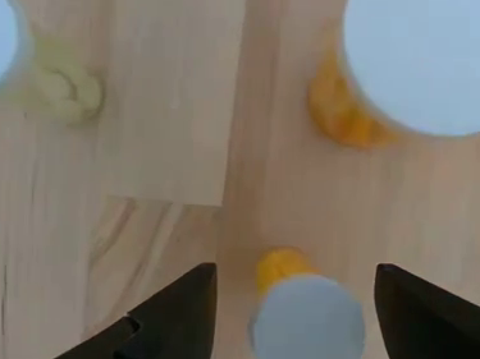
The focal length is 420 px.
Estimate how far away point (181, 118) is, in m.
0.149
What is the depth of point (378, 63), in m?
0.086
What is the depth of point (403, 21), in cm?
8.6
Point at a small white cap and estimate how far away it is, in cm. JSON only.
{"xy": [306, 331], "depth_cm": 9.4}
